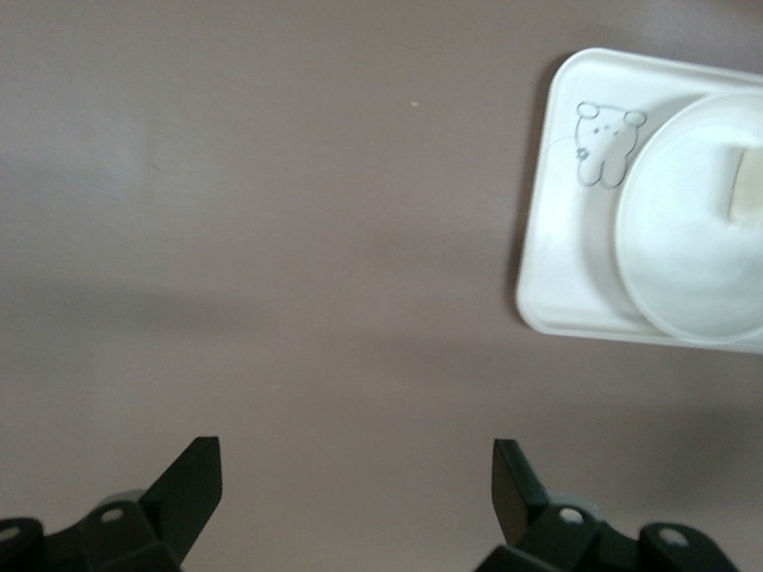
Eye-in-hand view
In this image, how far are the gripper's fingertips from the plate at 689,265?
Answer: 36.9 centimeters
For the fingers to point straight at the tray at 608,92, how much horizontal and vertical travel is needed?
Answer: Right 18.5 centimeters, up 20.0 centimeters
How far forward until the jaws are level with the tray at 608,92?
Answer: 21.3 centimeters
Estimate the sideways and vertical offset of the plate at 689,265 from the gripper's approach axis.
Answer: Right 27.3 centimeters, up 6.4 centimeters
